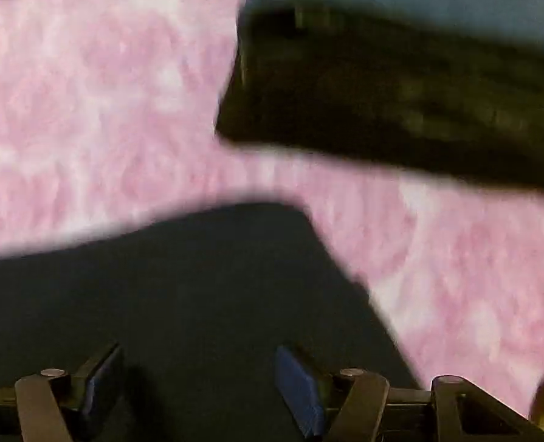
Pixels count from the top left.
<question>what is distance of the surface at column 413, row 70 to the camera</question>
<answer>21.7 centimetres</answer>
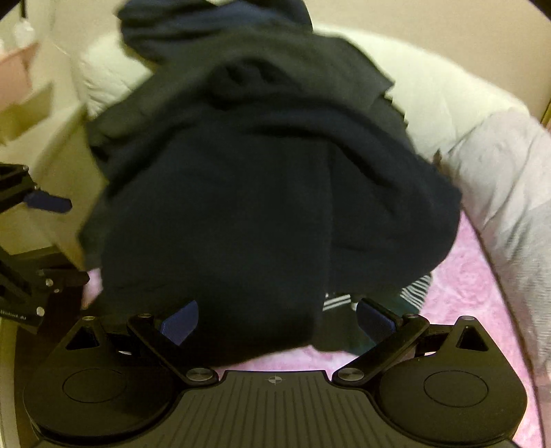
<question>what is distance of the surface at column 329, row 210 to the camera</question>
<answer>22.7 centimetres</answer>
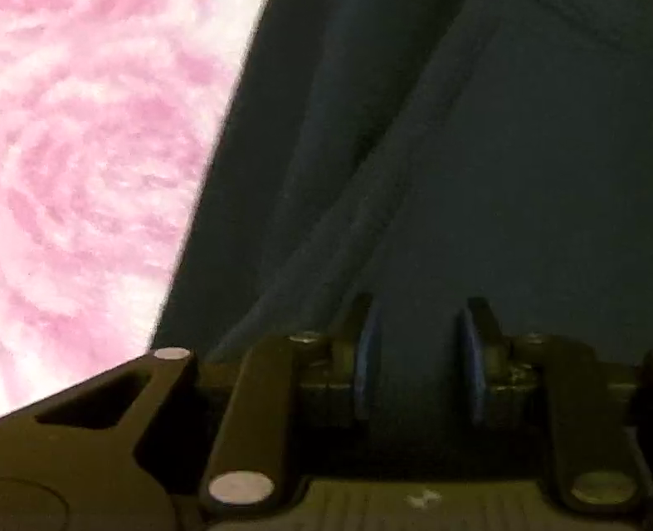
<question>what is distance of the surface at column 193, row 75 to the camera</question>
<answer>20.3 centimetres</answer>
